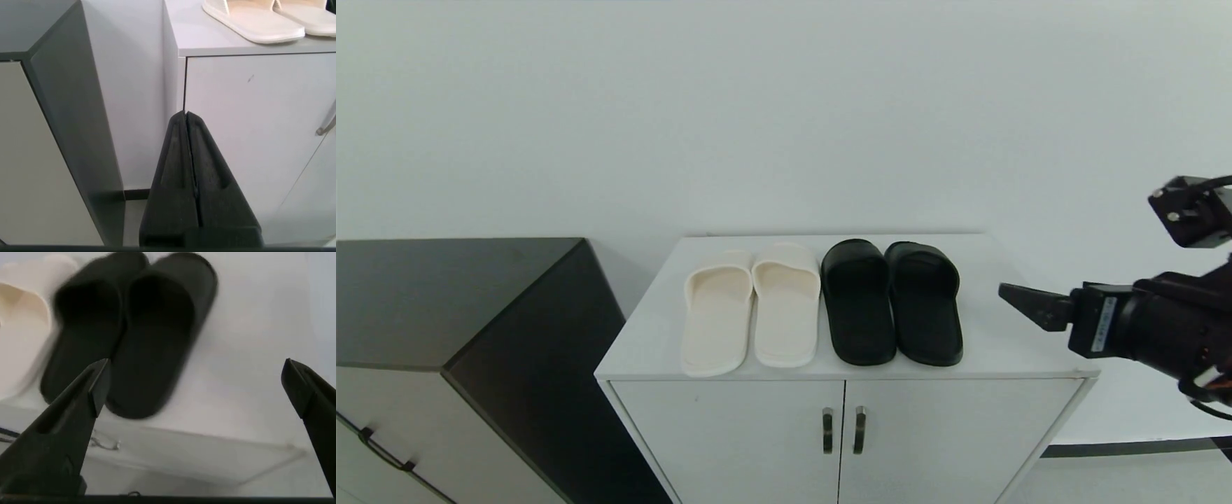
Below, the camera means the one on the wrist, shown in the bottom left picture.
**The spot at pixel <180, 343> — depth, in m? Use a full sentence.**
The camera is separated from the spot at pixel <180, 343> by 0.282 metres.

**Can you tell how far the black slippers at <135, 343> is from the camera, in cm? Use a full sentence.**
The distance between the lens and the black slippers at <135, 343> is 29.4 centimetres.

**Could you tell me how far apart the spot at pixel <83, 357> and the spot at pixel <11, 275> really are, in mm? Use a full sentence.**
In the real scene, the spot at pixel <83, 357> and the spot at pixel <11, 275> are separated by 169 millimetres, point to point.

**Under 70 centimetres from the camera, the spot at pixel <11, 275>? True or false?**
true

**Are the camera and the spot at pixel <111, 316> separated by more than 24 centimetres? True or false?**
true

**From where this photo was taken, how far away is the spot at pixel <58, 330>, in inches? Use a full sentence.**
Relative to the camera, the spot at pixel <58, 330> sits at a depth of 12.6 inches.

